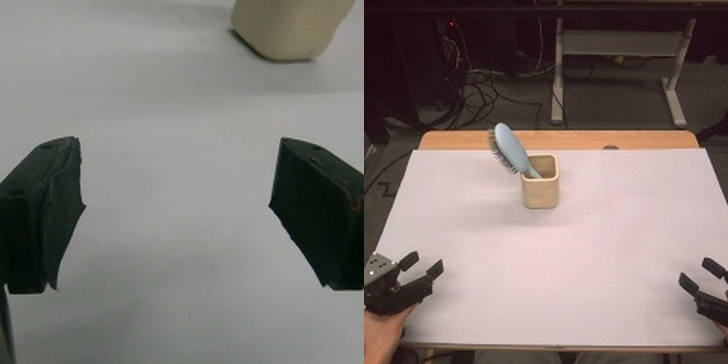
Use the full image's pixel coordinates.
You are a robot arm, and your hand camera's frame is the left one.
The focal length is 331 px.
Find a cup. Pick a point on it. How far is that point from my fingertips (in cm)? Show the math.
Where the fingertips would meet: at (175, 167), depth ≈ 10.8 cm
Cup: at (291, 26), depth ≈ 27.7 cm
Forward = object depth − fingertip depth = 27.7 − 10.8 = 16.9 cm
Right of the fingertips ≈ 10.6 cm
Down from the fingertips ≈ -12.8 cm
Distance = √(forward² + right² + down²) = √(16.9² + 10.6² + (-12.8)²) = 23.7 cm
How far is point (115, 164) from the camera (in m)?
0.178
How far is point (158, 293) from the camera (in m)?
0.135
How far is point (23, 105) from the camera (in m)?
0.196
